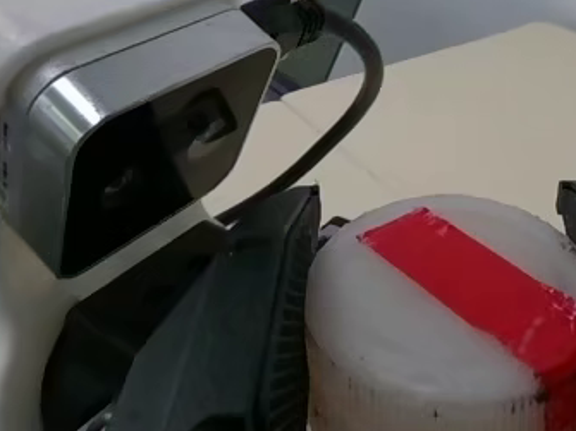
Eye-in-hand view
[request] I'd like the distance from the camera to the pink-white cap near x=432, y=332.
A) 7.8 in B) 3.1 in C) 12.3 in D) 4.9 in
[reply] B
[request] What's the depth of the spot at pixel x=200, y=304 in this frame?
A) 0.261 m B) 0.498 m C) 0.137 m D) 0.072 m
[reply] D
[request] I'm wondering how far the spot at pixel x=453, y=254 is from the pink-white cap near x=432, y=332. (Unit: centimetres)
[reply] 1.2 cm.
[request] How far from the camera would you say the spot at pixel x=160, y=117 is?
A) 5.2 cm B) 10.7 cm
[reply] B
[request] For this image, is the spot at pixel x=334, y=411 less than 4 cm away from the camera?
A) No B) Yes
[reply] A
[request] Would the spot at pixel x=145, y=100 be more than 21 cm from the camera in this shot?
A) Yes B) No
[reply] B
